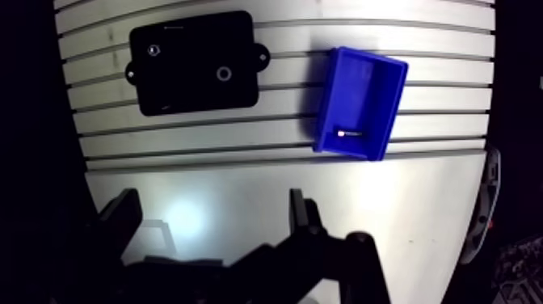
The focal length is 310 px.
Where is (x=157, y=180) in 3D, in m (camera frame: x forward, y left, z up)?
(0.542, 0.202, -0.037)

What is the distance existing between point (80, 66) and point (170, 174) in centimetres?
26.6

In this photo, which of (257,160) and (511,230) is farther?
(511,230)

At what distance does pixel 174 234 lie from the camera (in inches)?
23.34

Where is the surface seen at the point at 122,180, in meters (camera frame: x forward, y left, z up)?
(0.541, 0.277, -0.038)

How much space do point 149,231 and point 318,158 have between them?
1.203 ft

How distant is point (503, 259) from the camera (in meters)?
1.690

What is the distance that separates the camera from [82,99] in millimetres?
496

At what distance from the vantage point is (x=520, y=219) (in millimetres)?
1629

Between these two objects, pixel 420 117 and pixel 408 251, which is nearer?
pixel 420 117

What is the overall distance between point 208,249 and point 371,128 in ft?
1.274

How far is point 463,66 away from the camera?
439mm

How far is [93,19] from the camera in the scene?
0.435 metres

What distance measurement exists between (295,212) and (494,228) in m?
2.204

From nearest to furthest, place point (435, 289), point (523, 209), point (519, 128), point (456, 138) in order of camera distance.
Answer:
point (456, 138) < point (435, 289) < point (519, 128) < point (523, 209)

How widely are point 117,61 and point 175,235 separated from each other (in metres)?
0.352

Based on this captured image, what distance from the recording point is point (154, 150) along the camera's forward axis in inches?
20.93

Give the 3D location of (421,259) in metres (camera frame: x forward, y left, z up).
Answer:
(0.598, -0.337, -0.219)

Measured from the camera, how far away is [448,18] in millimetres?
408

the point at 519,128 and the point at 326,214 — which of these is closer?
the point at 326,214

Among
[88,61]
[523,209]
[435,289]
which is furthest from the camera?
[523,209]

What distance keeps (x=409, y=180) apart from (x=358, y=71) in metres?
0.219

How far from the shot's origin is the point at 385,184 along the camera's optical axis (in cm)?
52.8
